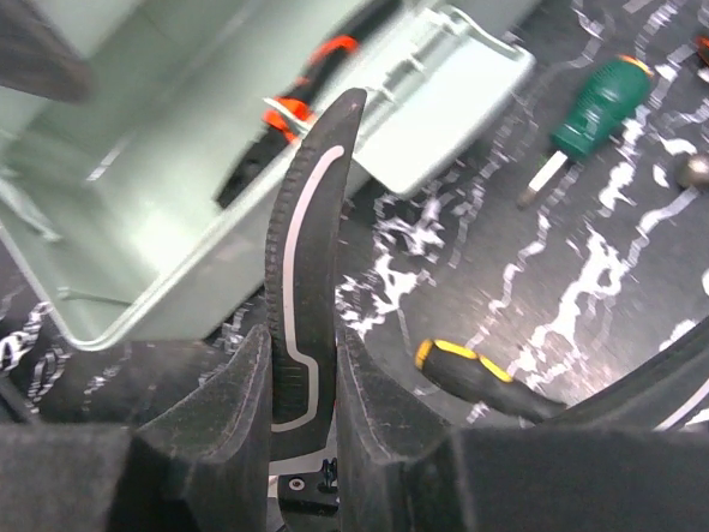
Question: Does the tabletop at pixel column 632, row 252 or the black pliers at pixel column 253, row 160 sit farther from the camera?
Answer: Looks like the black pliers.

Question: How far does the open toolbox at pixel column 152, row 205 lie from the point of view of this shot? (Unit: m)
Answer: 0.397 meters.

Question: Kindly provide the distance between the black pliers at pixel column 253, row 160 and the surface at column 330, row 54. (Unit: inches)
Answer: I'd say 3.6 inches.

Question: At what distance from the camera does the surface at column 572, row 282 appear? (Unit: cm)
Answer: The depth is 31.2 centimeters.

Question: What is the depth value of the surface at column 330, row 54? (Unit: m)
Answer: The depth is 0.363 meters.

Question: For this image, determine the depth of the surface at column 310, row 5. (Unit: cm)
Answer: The depth is 40.3 centimeters.

